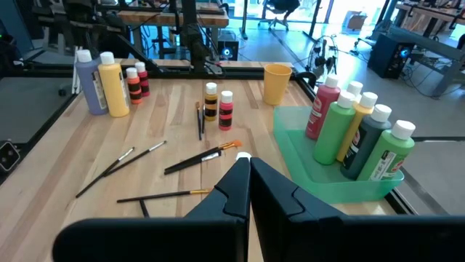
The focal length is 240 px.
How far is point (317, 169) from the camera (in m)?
0.504
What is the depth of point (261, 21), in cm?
482.0
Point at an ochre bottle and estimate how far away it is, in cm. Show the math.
Position in the image: (211, 87)
Opposite edges: (209, 120), (212, 82)
Size in pixels = sqrt((212 - 209)^2 + (120 - 82)^2) = 38 px
Real size ≈ 10.0 cm
Depth = focal length * real size / size in pixels = 240 * 10.0 / 38 = 63.2 cm
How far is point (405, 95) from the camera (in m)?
2.695
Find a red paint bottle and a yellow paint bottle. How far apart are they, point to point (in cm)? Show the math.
Red paint bottle: pixel (225, 121), depth ≈ 58.2 cm
Yellow paint bottle: pixel (110, 72), depth ≈ 55.0 cm
Gap in the image plane ≈ 29.3 cm
Depth gap = 58.2 - 55.0 = 3.2 cm
Total distance = sqrt(gap in the image plane^2 + depth gap^2) = sqrt(29.3^2 + 3.2^2) = 29.5 cm
